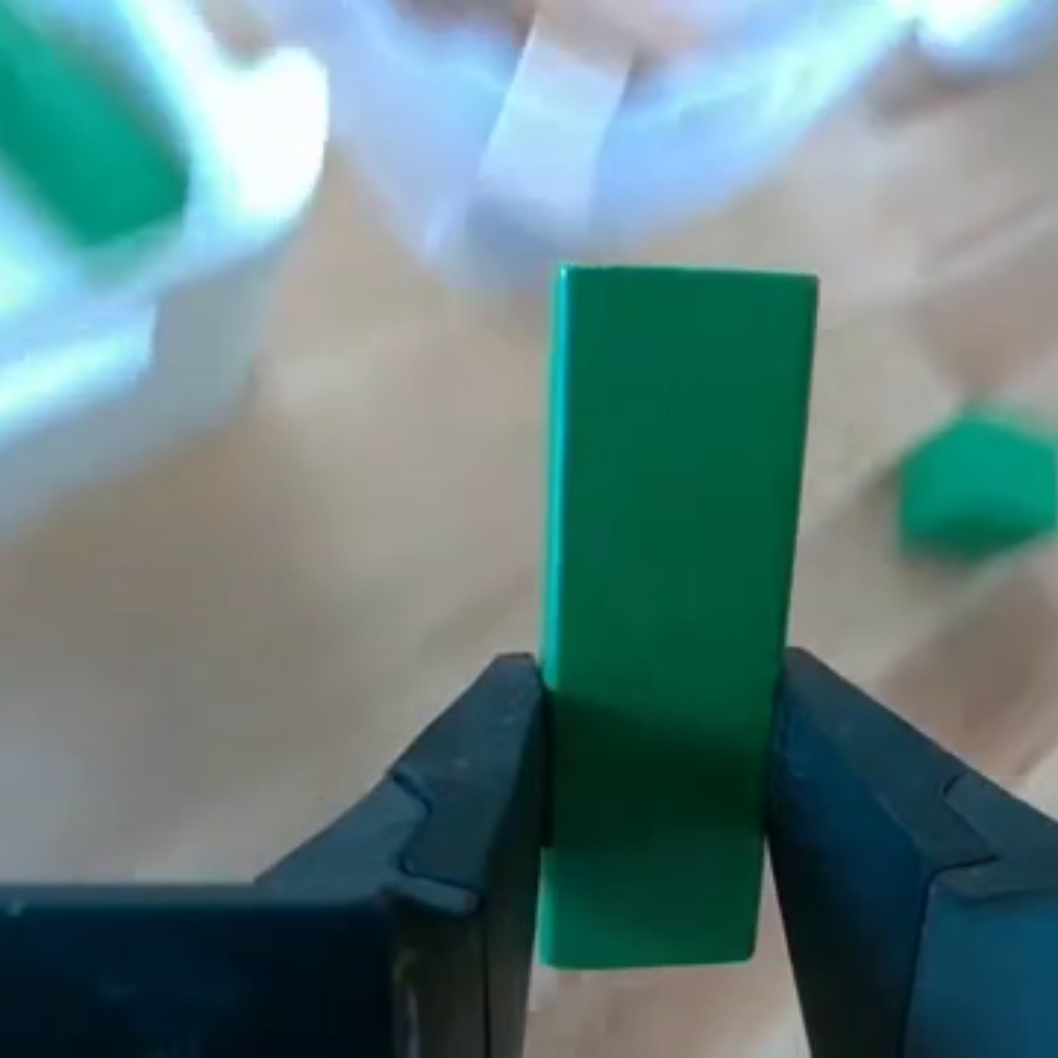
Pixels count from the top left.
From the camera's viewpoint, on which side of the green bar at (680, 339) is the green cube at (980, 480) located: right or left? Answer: right
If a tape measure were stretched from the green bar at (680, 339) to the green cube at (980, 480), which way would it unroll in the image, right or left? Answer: right
